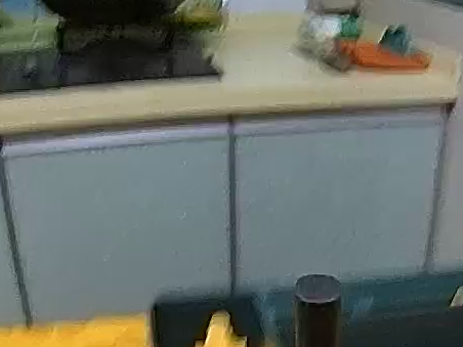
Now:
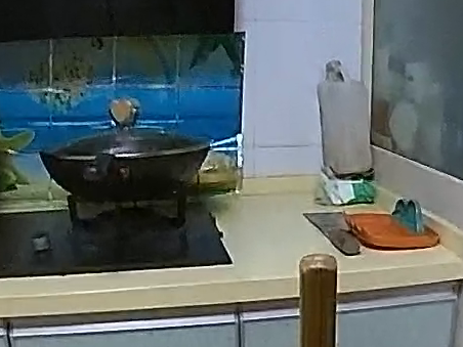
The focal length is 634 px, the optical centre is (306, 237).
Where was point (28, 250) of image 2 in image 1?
[15, 76]
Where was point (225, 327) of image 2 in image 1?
[217, 140]
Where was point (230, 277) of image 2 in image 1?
[223, 90]
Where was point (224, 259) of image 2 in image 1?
[216, 75]
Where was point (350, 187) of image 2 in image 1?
[336, 24]
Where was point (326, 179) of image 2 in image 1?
[311, 17]
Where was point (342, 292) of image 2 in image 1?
[331, 108]
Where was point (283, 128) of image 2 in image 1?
out of view
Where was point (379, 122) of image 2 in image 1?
out of view
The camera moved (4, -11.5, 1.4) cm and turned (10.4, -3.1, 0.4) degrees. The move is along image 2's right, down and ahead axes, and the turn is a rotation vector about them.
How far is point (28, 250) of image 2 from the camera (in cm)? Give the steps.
Match in image 1: (15, 76)
Lens distortion: too large to triangulate
Depth by eye ≈ 103.4 cm
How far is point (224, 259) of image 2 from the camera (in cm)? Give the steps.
Match in image 1: (216, 75)
Lens distortion: too large to triangulate
Depth by eye ≈ 104.5 cm
